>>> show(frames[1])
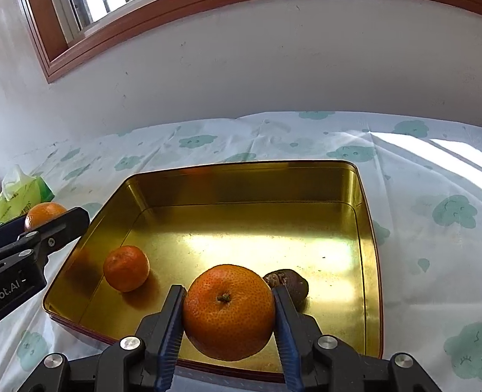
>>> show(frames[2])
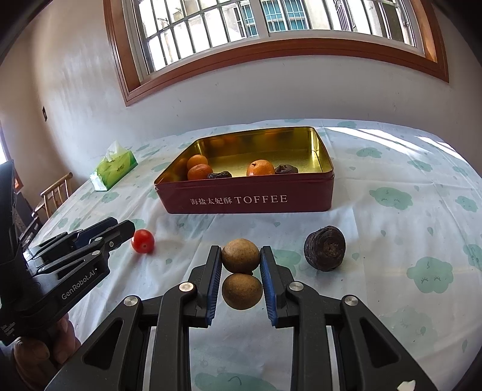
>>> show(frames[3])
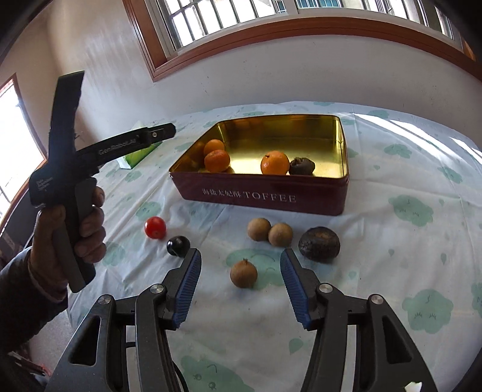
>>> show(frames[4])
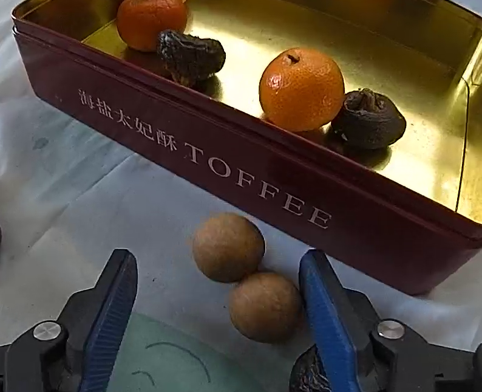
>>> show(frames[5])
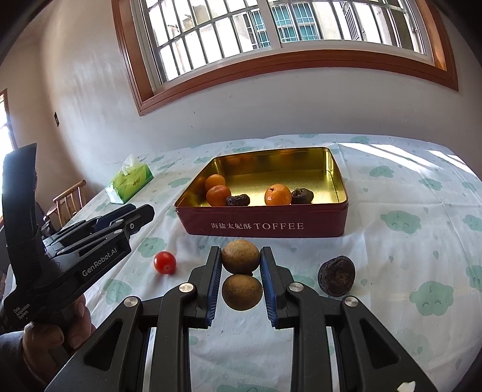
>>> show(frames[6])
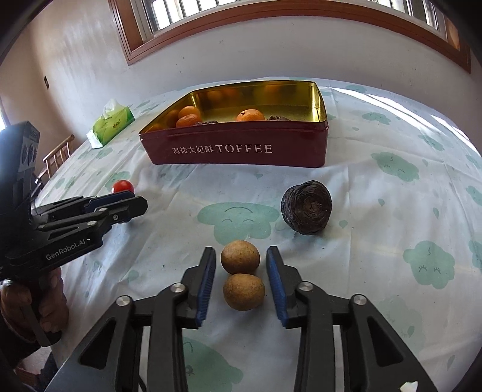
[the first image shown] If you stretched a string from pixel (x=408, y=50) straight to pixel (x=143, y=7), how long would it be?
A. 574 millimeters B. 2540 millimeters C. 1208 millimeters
A.

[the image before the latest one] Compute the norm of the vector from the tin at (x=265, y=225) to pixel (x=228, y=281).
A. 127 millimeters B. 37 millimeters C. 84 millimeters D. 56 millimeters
A.

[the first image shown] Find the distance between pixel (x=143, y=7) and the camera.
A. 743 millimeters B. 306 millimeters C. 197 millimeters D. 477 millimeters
D.

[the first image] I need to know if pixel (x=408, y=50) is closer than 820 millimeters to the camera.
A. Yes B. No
A.

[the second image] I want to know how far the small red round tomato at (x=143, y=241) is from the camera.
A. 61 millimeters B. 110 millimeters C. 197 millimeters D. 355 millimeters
C.

